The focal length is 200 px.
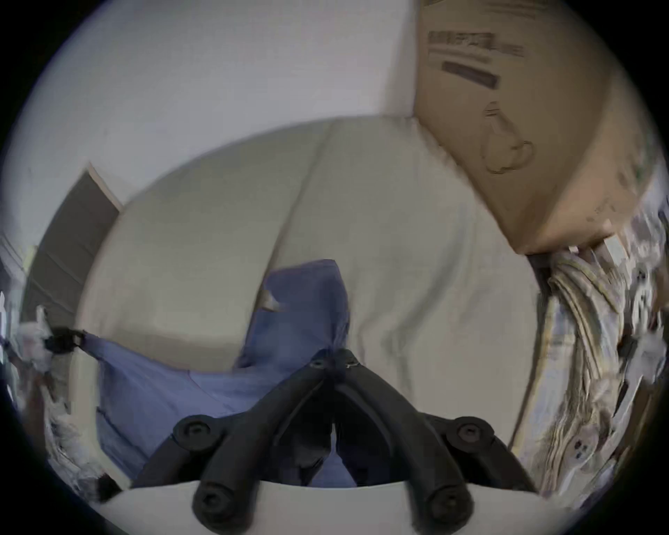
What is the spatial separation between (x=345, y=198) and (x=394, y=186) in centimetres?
9.0

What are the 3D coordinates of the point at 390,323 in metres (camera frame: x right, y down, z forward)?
(0.060, 0.060, 0.205)

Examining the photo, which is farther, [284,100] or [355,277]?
[284,100]

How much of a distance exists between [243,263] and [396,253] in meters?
0.216

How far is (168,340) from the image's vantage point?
0.728 feet

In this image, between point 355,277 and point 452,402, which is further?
point 355,277

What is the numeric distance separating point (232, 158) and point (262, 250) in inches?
16.33

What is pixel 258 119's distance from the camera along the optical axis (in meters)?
0.518

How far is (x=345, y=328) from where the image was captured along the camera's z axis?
0.682 feet

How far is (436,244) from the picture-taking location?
24.7cm

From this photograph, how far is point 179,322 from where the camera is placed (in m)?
0.235

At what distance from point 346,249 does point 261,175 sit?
287 mm

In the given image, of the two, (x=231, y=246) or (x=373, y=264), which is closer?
(x=373, y=264)

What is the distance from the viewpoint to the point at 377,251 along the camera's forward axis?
25.2 centimetres

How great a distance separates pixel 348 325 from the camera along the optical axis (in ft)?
0.687

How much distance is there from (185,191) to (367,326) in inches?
23.43

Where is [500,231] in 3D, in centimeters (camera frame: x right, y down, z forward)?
(27.0, -5.9, 24.5)

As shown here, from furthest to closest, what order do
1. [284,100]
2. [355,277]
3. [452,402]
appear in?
[284,100] → [355,277] → [452,402]

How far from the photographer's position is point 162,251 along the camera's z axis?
324mm

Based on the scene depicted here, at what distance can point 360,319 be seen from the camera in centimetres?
21.1

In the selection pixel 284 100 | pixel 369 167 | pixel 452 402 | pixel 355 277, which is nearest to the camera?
pixel 452 402

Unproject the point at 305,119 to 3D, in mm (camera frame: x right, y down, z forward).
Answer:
(-98, -499, 541)

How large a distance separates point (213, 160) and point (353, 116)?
1.611ft
